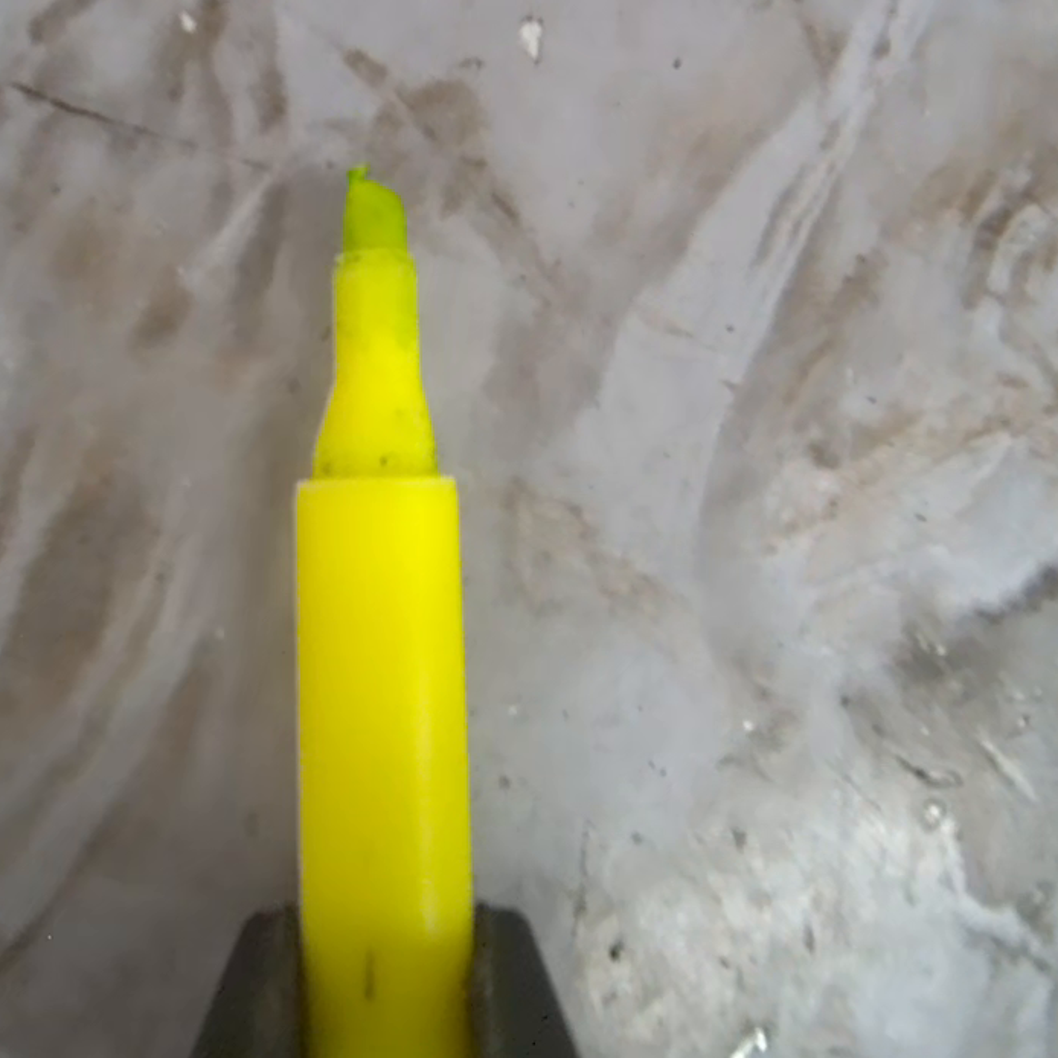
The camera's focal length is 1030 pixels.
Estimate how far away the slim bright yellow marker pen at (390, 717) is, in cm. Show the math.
Actual span: about 1.4 cm
Endpoints: (299, 719), (464, 717)
Span in pixels = sqrt((464 - 299)^2 + (719 - 717)^2) = 165 px
Depth = focal length * actual span / span in pixels = 1030 * 1.4 / 165 = 8.7 cm
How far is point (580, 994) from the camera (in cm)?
10.2
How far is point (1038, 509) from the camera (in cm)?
11.3
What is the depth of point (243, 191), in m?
0.11
